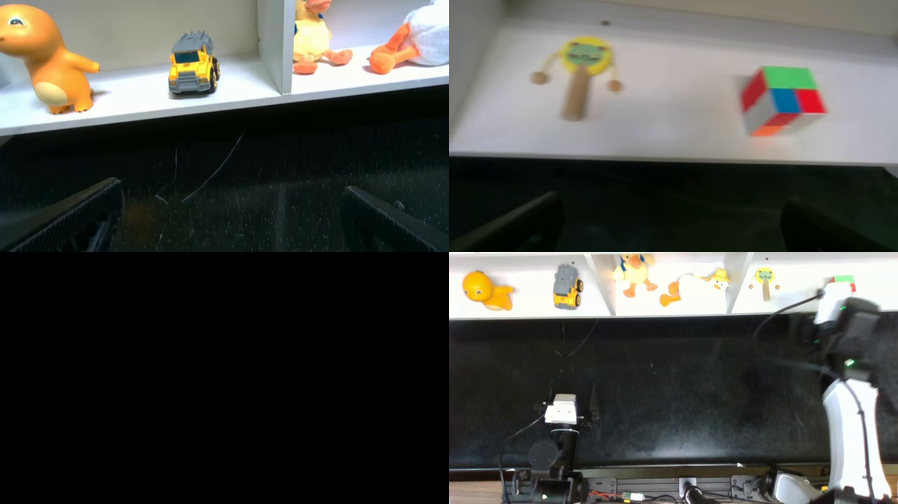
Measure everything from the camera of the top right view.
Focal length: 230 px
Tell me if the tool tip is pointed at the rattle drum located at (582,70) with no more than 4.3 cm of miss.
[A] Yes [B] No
B
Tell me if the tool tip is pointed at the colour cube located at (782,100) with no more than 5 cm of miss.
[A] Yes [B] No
B
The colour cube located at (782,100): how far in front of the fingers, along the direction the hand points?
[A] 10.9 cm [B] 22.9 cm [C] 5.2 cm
A
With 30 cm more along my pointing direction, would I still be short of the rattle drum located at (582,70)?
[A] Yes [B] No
B
